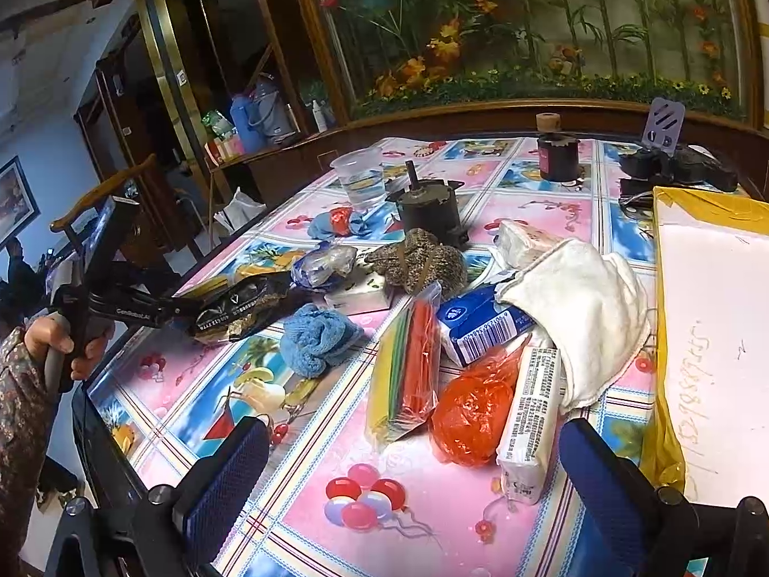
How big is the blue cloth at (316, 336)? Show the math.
Physical size ≈ 5.1 cm
Edges: (297, 310), (338, 365)
Size in the image = √((338 - 297)² + (365 - 310)²) = 69 px
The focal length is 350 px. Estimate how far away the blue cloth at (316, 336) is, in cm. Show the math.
Depth = focal length × physical size / size in the image = 350 × 5.1 / 69 = 25.9 cm
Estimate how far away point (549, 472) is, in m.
0.160
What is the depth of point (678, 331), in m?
0.198
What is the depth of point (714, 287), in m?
0.217
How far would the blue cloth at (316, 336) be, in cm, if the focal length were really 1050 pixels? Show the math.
Depth = focal length × physical size / size in the image = 1050 × 5.1 / 69 = 77.6 cm
